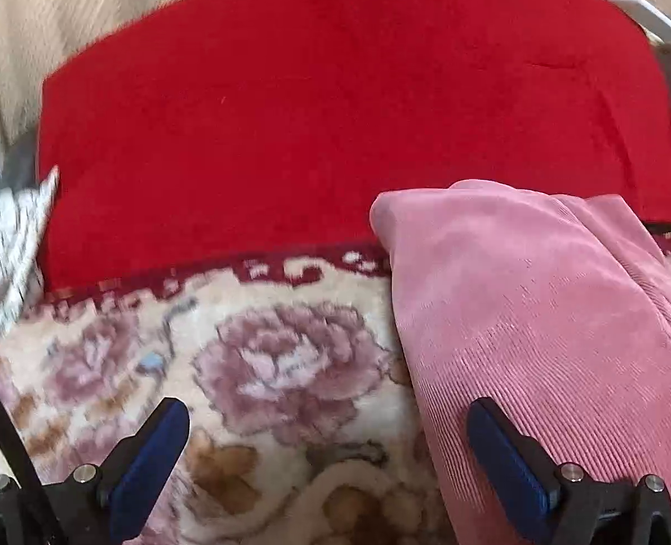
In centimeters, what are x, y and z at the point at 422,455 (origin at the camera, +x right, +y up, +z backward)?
(5.0, -10.2, -16.8)

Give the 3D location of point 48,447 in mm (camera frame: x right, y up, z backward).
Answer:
(-235, -136, -175)

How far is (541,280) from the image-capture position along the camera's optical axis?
0.142 metres

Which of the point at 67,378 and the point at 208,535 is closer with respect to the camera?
the point at 208,535

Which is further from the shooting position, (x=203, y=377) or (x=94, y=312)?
(x=94, y=312)

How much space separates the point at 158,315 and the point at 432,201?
0.884 feet

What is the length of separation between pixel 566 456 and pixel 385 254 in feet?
0.895

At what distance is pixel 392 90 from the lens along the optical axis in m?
0.421

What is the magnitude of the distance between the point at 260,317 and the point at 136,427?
13.3 centimetres

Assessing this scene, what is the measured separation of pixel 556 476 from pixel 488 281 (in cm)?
10.8

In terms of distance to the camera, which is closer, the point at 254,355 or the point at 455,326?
the point at 455,326

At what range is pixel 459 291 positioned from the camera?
0.164 metres

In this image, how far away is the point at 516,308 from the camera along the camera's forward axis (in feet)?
0.453

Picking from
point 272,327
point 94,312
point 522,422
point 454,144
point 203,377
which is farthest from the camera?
point 454,144

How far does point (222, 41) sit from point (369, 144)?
30.8 centimetres

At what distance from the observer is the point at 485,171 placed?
402 millimetres

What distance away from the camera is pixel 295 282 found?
12.38 inches

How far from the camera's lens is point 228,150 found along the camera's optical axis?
43.5 cm

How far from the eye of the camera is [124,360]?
0.849 ft

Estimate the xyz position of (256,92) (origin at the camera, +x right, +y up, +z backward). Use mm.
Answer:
(-111, 262, -435)

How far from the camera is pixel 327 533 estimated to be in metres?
0.134

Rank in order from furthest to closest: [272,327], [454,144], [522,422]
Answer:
1. [454,144]
2. [272,327]
3. [522,422]

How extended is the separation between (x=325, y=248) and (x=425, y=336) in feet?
0.719
